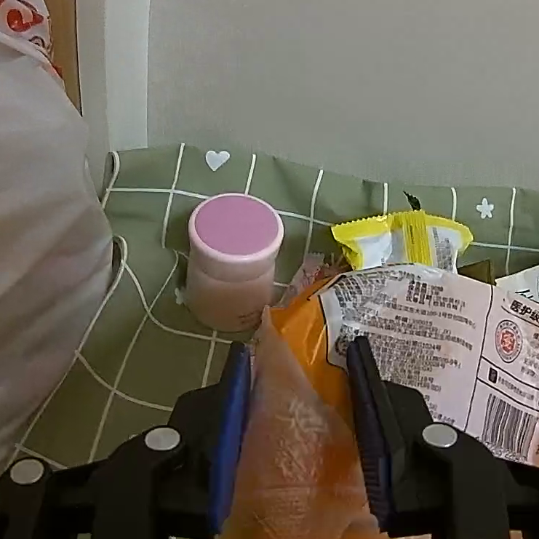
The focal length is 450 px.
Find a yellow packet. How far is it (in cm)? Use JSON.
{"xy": [422, 238], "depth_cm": 25.5}
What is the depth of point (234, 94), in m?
0.262
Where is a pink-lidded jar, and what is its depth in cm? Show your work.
Position in the image: (236, 231)
Opposite edges: (189, 260), (274, 264)
Apparent size = √((274 - 189)² + (264 - 260)²) = 85 px
Real size ≈ 4.5 cm
Distance from the camera = focal length · real size / apparent size = 450 · 4.5 / 85 = 23.8 cm
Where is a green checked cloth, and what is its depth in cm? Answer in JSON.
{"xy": [144, 353], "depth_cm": 23.2}
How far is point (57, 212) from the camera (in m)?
0.132
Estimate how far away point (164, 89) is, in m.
0.262
